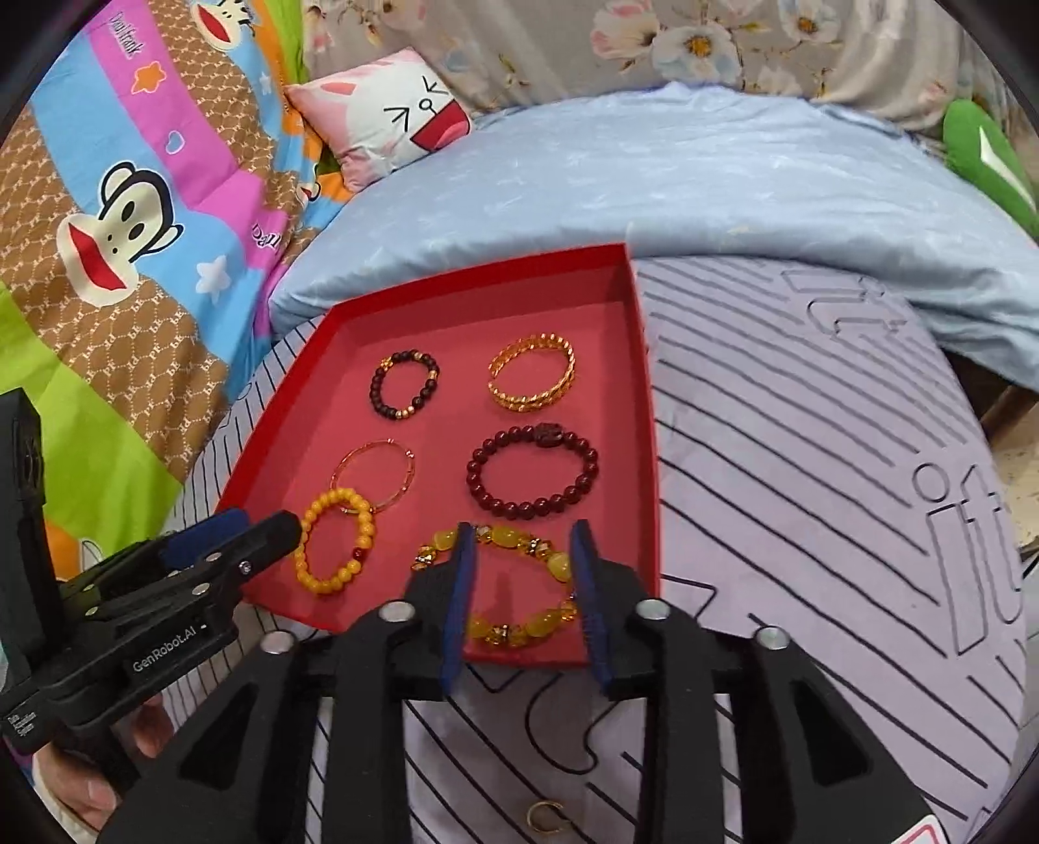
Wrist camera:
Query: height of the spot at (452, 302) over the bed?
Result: 23 mm
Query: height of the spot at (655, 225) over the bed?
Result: 24 mm
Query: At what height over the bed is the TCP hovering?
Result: 48 mm
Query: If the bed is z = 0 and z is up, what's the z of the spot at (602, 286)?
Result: 15 mm
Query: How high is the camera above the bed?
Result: 168 mm
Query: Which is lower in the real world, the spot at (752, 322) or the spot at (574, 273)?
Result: the spot at (752, 322)
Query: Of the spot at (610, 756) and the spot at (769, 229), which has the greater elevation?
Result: the spot at (769, 229)
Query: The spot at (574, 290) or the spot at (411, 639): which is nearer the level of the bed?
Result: the spot at (574, 290)
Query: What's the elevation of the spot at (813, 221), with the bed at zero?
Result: 28 mm
